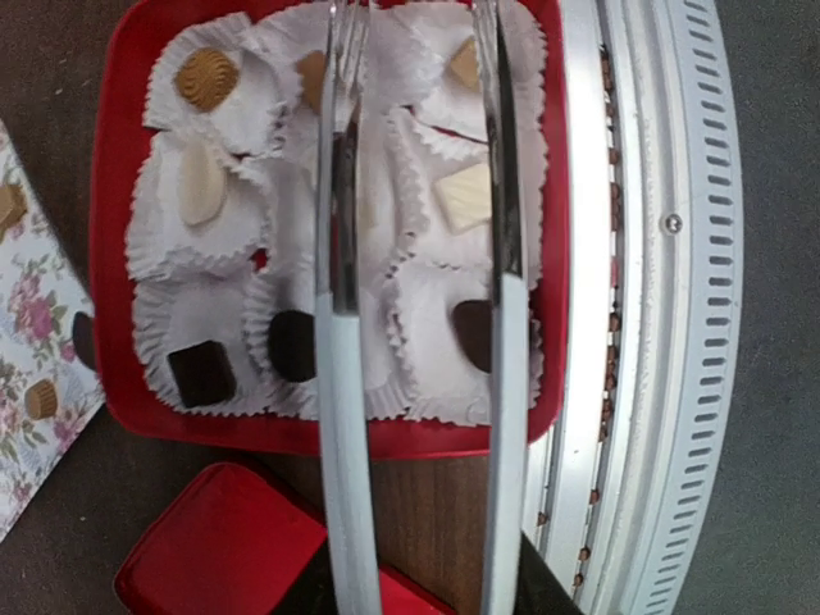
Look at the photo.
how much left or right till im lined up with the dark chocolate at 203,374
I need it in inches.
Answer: Left: 4.0 inches
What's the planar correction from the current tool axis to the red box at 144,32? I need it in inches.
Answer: Left: 4.8 inches, up: 5.7 inches
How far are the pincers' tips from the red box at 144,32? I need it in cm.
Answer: About 21.9 centimetres
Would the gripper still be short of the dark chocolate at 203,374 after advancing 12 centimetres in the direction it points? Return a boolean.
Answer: False
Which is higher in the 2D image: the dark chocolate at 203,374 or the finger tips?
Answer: The dark chocolate at 203,374
